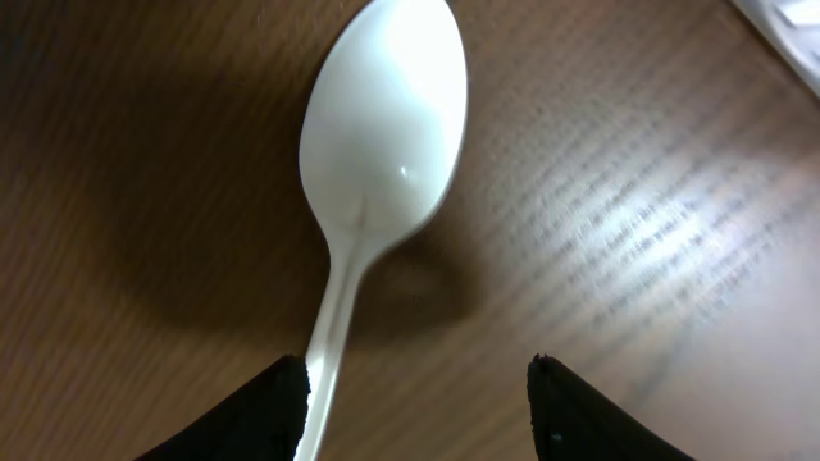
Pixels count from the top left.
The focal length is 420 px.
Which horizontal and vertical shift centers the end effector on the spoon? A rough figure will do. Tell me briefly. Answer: 0 in to the left and 2 in up, roughly.
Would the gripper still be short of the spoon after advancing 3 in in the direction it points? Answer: no
